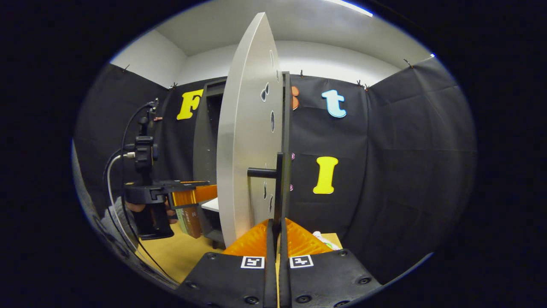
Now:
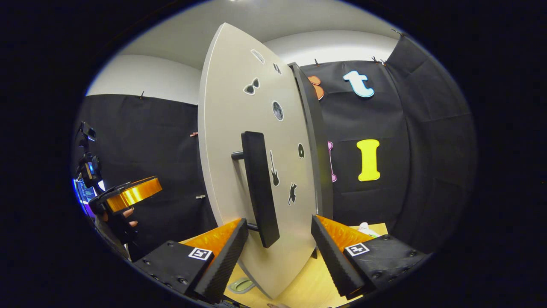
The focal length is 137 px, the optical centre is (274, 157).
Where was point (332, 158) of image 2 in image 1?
[292, 168]
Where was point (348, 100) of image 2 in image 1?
[319, 117]
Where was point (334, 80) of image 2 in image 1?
[312, 95]
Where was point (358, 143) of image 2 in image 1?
[318, 159]
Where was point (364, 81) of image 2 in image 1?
[340, 102]
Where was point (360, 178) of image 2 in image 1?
[315, 190]
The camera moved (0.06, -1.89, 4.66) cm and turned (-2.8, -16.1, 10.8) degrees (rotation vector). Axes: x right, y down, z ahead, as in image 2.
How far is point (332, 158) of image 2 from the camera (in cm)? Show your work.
Same point in image 1: (292, 168)
Lens distortion: small
Corrected for the turn = (292, 168) rotated by (2.8, 16.1, -10.8) degrees = (335, 154)
Disparity in y = 154 - 158 = -4 px, too small to triangulate
Depth ≈ 86.8 cm
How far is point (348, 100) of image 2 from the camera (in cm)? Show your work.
Same point in image 1: (319, 117)
Lens distortion: too large to triangulate
Depth ≈ 78.3 cm
